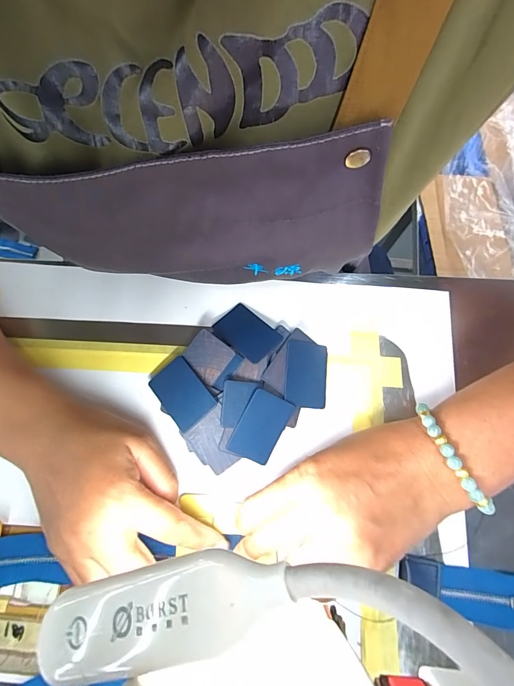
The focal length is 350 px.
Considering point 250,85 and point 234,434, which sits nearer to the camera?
point 250,85

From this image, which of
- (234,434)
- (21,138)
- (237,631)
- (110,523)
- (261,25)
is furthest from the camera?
(234,434)

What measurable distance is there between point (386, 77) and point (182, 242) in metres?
0.130

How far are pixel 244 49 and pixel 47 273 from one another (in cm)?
26.6

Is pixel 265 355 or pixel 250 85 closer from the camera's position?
pixel 250 85

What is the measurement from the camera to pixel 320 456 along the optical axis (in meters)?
0.223

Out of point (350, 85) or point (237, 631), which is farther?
point (350, 85)

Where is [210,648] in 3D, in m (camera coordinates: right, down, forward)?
(-0.014, 0.090, 0.109)

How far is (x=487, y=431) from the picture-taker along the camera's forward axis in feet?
0.669

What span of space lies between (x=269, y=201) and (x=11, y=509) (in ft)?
0.964

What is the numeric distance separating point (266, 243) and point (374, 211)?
63 millimetres

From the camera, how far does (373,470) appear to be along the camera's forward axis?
21.3 centimetres

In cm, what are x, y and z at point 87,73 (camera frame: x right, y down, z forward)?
(-7.8, -12.4, 15.3)

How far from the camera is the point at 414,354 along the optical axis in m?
0.293

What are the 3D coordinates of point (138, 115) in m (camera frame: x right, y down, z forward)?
(-0.055, -0.107, 0.157)

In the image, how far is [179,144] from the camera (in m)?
0.161

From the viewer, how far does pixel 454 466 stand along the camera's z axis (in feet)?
0.674

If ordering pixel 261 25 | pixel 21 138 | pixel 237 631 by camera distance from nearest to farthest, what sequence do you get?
pixel 237 631 < pixel 261 25 < pixel 21 138

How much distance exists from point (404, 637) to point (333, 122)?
1.060ft

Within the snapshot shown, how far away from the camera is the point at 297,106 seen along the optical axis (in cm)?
15.9

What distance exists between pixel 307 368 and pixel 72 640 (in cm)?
20.7

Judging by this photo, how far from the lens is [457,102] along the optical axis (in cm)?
15.8

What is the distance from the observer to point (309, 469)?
0.711ft
